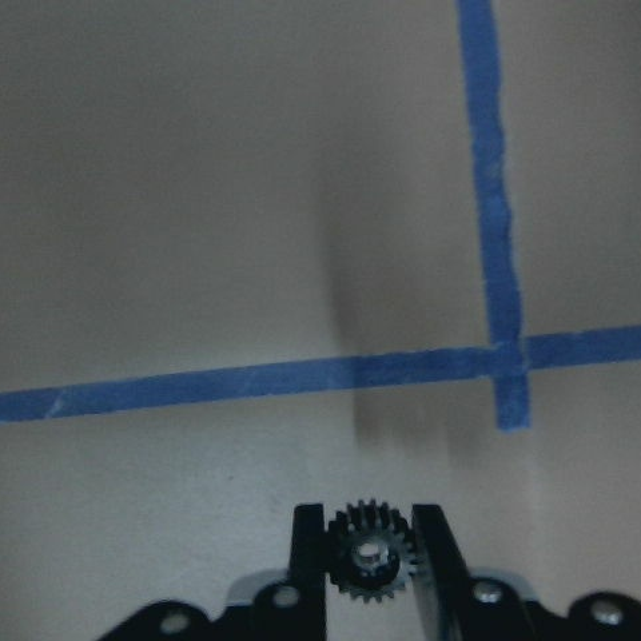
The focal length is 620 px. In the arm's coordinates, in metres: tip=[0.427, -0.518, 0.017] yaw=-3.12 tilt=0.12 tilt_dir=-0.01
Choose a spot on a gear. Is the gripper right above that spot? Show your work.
Gear: at (371, 550)
Going straight down, the gripper lands at: (367, 544)
Error right in the image ≈ 0.001 m
Error up in the image ≈ -0.006 m
Image right, in the arm's axes = (cos(yaw), sin(yaw)) = (cos(-3.12), sin(-3.12)) = (-1.000, -0.022)
Image up, in the arm's axes = (-sin(yaw), cos(yaw)) = (0.022, -1.000)
Move = error right × image right + error up × image up = 0.001 × (-1.000, -0.022) + (-0.006) × (0.022, -1.000) = (-0.001, 0.006) m
Goal = tip + move = (0.427, -0.518) + (-0.001, 0.006) = (0.426, -0.512) m
Distance to move = √((-0.001)² + 0.006²) = 0.006 m
Lined up (within 0.02 m)? 0.006 < 0.02, so yes
